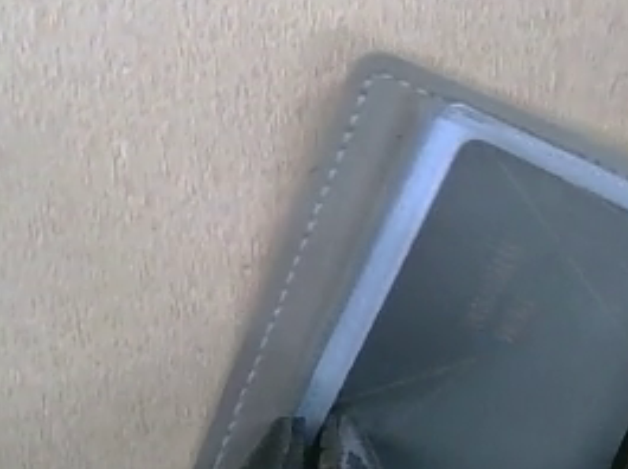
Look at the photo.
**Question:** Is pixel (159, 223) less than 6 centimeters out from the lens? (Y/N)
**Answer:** N.

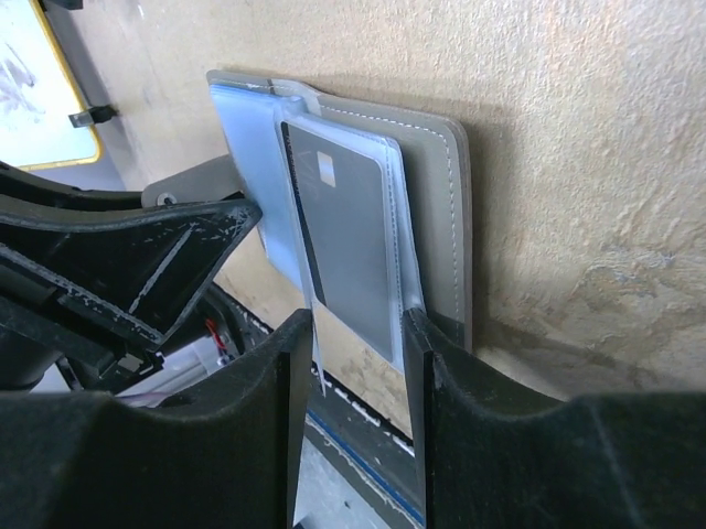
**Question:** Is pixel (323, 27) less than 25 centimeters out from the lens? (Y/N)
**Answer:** Y.

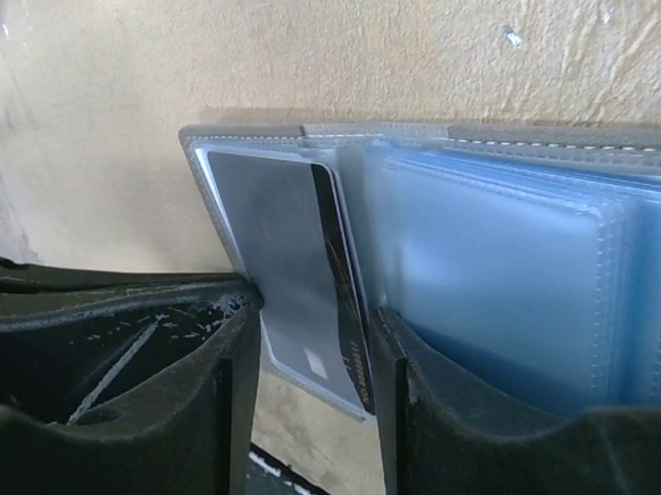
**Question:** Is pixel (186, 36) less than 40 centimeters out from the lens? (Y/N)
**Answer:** Y.

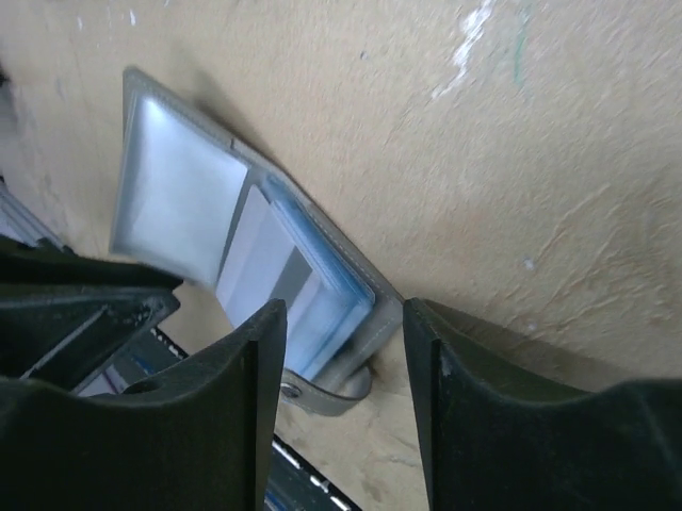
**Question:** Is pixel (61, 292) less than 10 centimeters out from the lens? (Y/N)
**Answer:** N.

